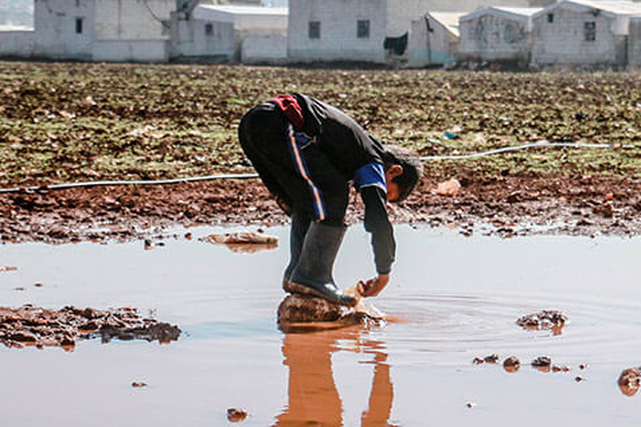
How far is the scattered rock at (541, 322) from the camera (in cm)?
845.3
